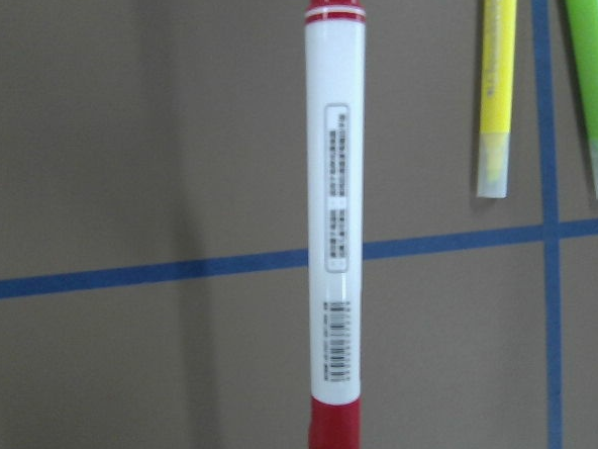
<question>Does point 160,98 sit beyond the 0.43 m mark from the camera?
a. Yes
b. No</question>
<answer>b</answer>
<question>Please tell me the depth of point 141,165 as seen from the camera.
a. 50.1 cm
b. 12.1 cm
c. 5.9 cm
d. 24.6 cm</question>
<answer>d</answer>
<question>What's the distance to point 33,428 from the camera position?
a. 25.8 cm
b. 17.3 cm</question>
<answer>a</answer>
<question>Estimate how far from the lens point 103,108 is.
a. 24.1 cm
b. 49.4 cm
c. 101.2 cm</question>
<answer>a</answer>
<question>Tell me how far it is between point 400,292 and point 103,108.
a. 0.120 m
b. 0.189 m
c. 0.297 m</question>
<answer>b</answer>
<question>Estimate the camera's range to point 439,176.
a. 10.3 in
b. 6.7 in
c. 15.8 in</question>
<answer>a</answer>
